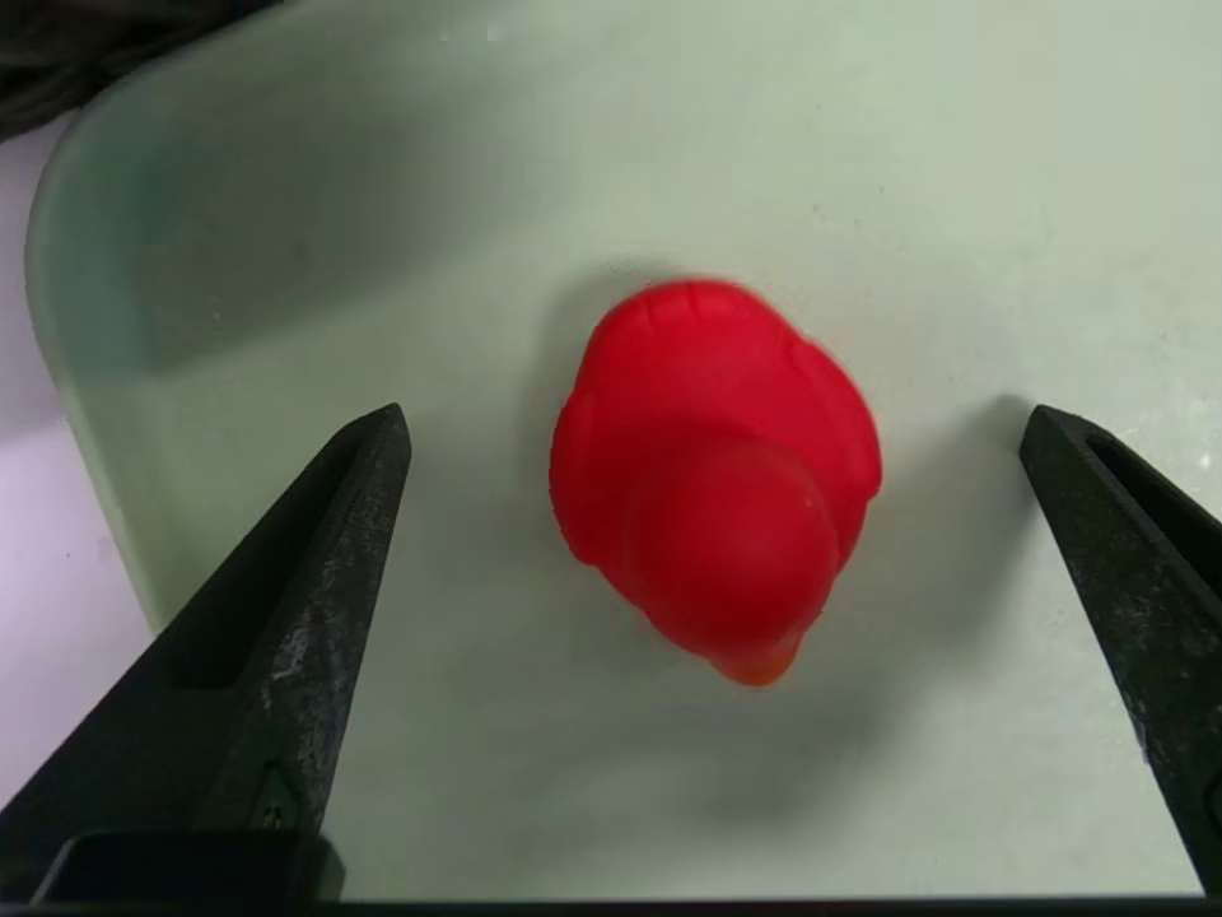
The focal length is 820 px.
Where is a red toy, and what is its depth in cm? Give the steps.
Position in the image: (716, 460)
Endpoints: (632, 601), (790, 326)
Apparent size = sqrt((790 - 632)**2 + (601 - 326)**2) = 317 px
Real size ~ 4.3 cm
Distance from the camera = focal length * real size / apparent size = 820 * 4.3 / 317 = 11.1 cm
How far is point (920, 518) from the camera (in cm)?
13.1
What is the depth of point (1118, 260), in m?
0.126
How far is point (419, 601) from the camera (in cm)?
13.8
